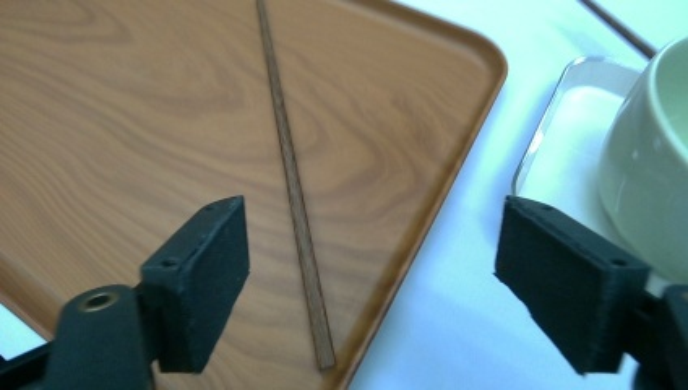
Prompt: How much is the distance from the point at [83, 345] to the point at [198, 325] in cm? A rough figure will do. Format: JSON
Response: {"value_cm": 2}

Prompt: Does the chopstick seen at [288, 163] lie beyond 10 cm of the camera? Format: JSON
Response: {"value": true}

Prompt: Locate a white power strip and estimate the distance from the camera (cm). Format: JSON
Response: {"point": null, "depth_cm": null}

Prompt: Give the pixel coordinates of any tray. Format: JSON
Response: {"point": [122, 122]}

